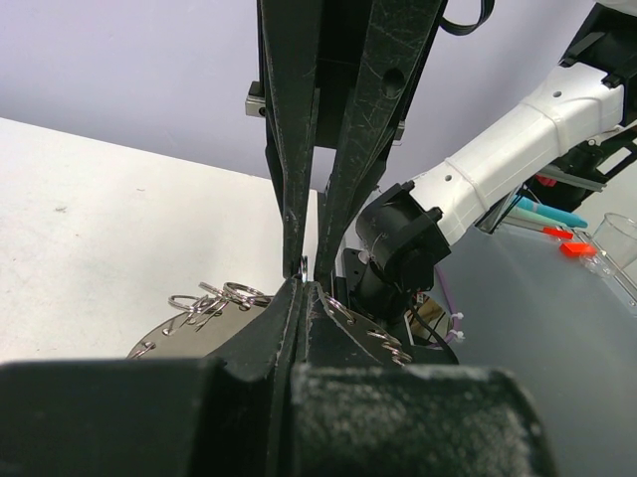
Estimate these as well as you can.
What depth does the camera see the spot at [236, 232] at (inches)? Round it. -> 20 in
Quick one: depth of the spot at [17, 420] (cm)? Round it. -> 3 cm
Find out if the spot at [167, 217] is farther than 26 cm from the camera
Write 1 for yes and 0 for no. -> 1
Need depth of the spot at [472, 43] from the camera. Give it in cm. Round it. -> 56 cm
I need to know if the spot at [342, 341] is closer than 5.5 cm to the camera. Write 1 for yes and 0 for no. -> 0
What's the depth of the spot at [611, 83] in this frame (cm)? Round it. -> 32 cm
